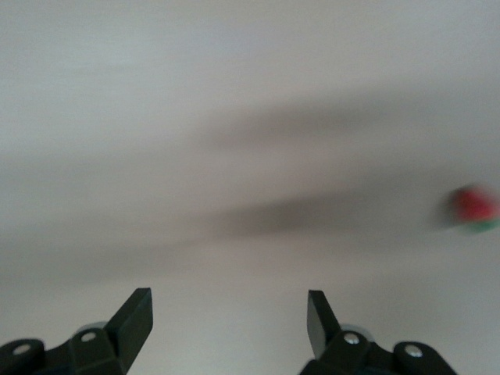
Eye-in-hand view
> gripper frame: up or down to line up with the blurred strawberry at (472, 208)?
up
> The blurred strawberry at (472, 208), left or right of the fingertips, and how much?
19.8 centimetres to the right
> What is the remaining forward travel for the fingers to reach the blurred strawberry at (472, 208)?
9.2 centimetres
